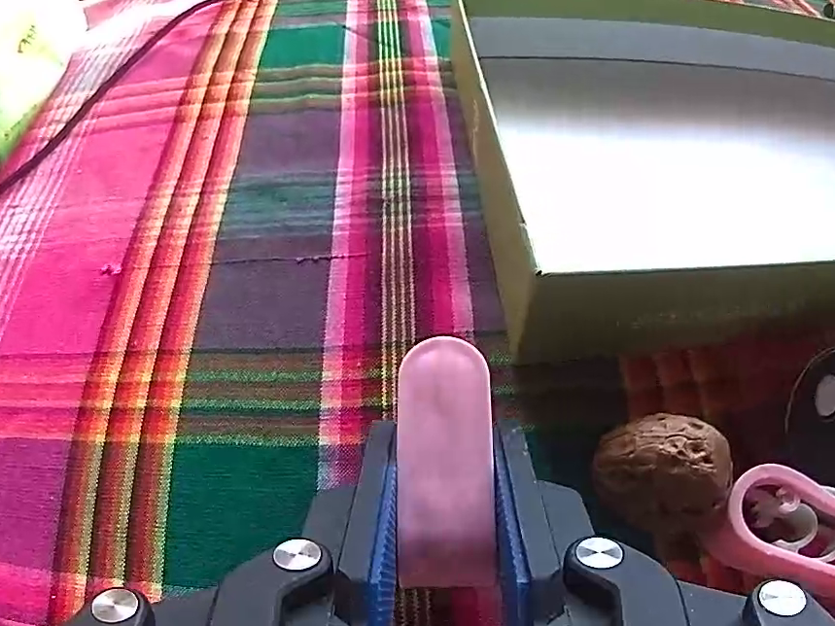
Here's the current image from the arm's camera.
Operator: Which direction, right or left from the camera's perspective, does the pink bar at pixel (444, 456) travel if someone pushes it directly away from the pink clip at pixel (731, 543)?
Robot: left
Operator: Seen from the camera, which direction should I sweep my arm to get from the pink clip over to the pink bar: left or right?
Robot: left
